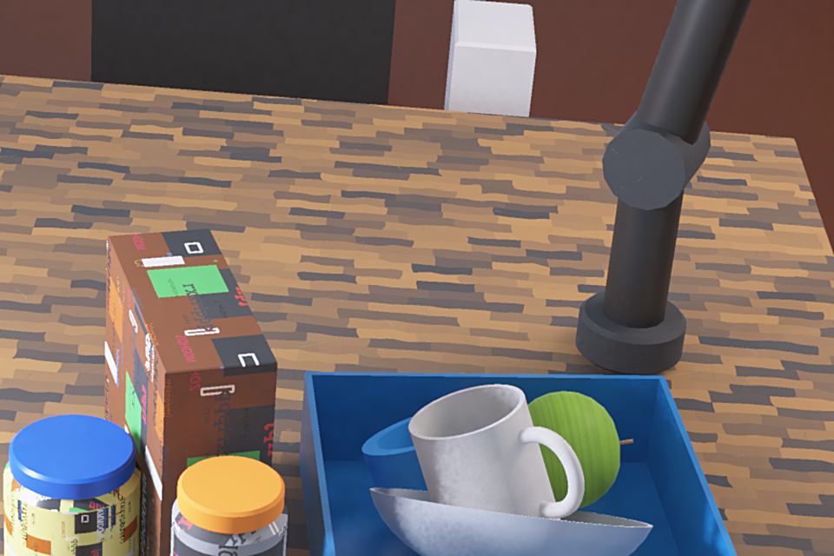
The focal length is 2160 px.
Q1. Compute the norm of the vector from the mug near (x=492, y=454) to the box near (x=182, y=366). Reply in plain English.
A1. Around 0.7 feet, point to point.

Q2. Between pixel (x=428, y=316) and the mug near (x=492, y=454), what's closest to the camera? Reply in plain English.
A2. the mug near (x=492, y=454)

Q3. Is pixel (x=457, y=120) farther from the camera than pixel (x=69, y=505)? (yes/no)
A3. Yes.

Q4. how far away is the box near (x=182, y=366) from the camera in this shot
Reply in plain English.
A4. Looks like 4.2 feet.

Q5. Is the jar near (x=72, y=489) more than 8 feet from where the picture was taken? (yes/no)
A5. No.

